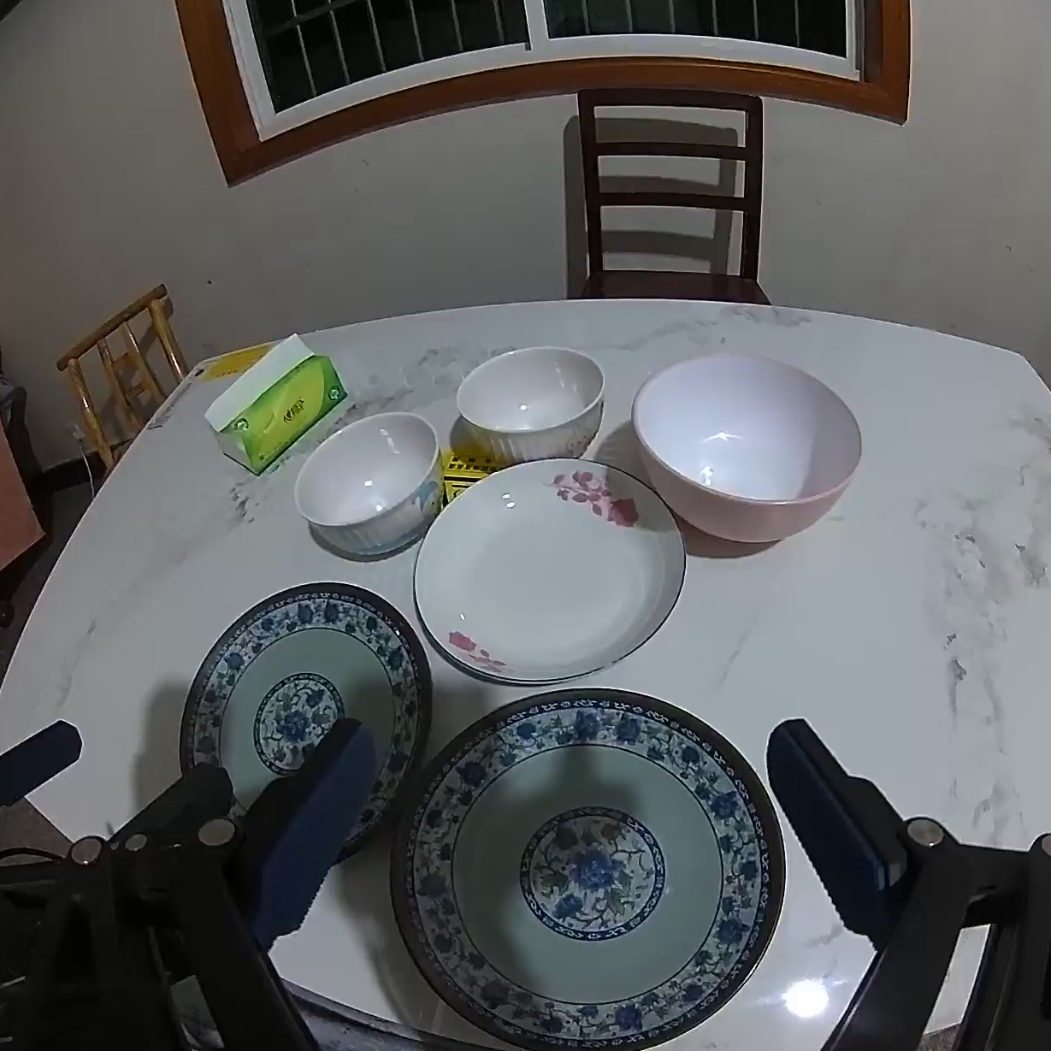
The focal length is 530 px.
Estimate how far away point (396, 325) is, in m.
0.612
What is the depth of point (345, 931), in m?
0.226
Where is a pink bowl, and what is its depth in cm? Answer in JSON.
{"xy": [746, 444], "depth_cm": 38.3}
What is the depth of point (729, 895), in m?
0.217
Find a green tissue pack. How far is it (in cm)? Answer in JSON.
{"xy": [267, 410], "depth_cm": 44.2}
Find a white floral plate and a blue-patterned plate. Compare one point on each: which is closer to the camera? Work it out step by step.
White floral plate: at (552, 568), depth ≈ 35.7 cm
Blue-patterned plate: at (589, 865), depth ≈ 24.0 cm
Compare the depths: 24.0 < 35.7
Closer: blue-patterned plate
